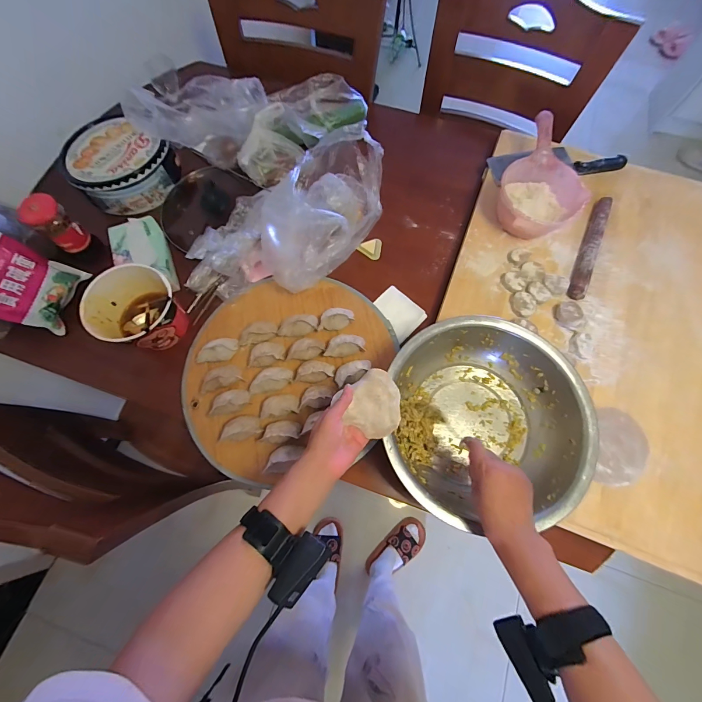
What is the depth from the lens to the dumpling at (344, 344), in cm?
60.7
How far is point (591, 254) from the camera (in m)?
0.646
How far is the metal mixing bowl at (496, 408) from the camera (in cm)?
52.1
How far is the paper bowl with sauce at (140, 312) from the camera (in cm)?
60.7
